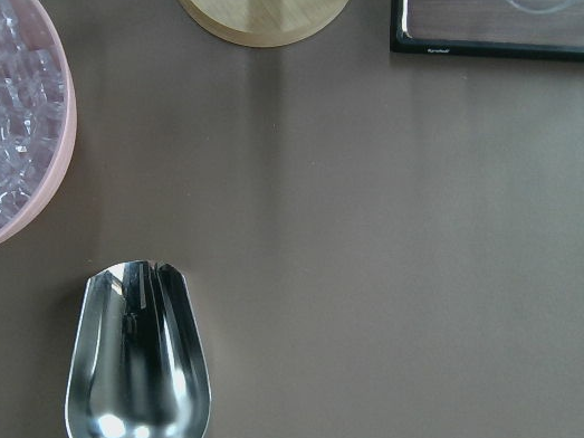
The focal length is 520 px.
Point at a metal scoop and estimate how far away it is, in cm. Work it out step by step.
Position in the image: (139, 399)
Edge pixels: (70, 376), (210, 393)
Size in the image = sqrt((210 - 70)^2 + (393 - 376)^2) = 141 px
True size ≈ 9.6 cm
Depth = focal length * true size / size in the image = 520 * 9.6 / 141 = 35.4 cm
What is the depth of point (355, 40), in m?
0.395
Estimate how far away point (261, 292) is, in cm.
38.4
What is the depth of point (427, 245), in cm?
38.3
